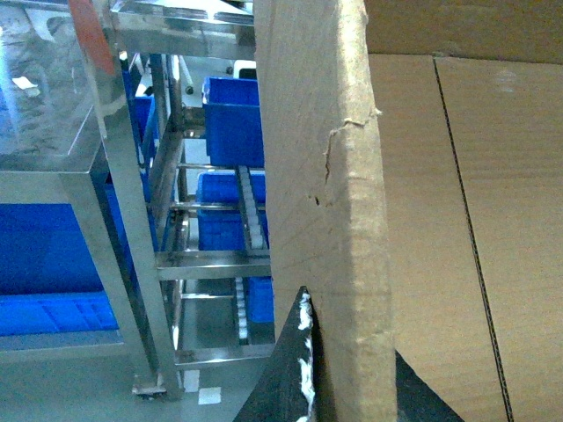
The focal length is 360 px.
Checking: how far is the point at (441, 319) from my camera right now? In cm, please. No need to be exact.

Around 25cm.

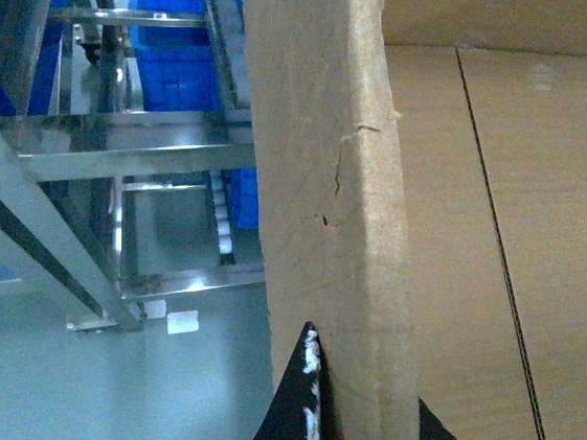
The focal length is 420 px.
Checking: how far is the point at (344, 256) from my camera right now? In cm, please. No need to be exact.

Around 7cm.

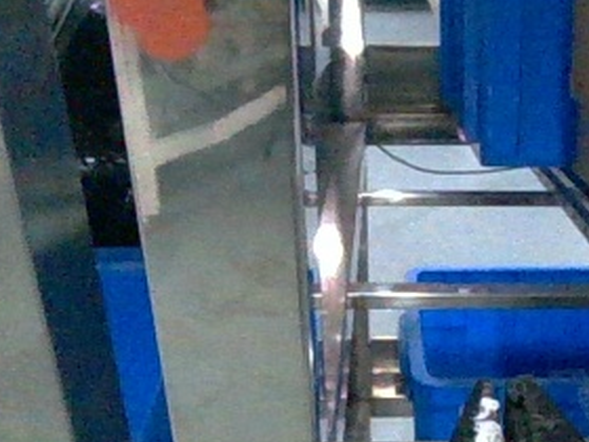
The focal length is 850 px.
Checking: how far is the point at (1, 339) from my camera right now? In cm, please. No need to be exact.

Around 20cm.

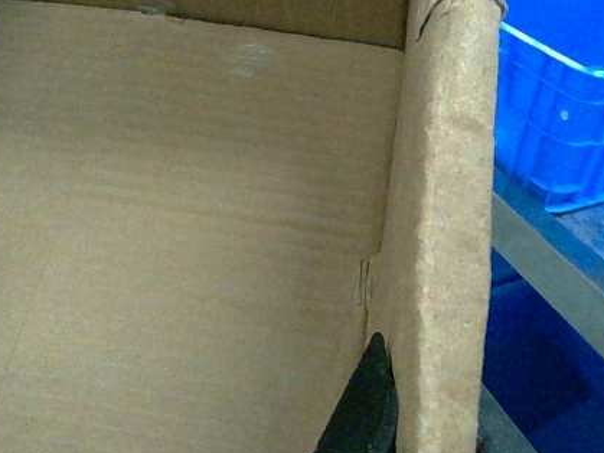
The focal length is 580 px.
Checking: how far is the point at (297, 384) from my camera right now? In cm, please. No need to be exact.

Around 24cm.

